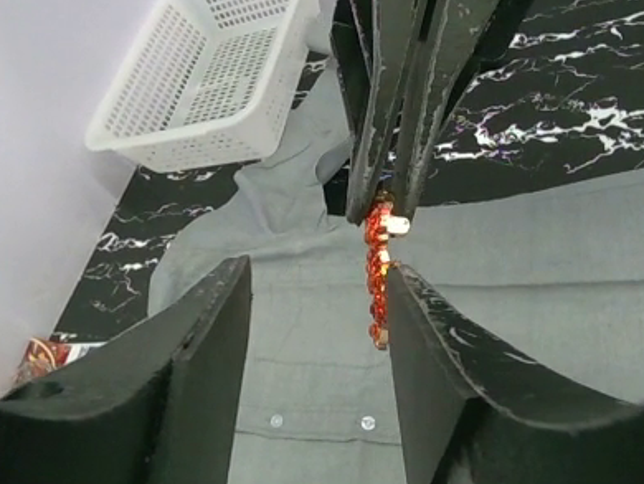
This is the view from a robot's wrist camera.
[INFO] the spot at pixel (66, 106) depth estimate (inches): 31.5
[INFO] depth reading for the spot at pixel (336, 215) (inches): 26.8
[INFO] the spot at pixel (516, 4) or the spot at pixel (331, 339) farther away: spot at pixel (331, 339)
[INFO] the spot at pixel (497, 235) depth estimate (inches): 22.9
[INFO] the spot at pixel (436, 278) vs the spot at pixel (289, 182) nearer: spot at pixel (436, 278)
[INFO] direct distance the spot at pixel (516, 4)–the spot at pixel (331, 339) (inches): 17.2
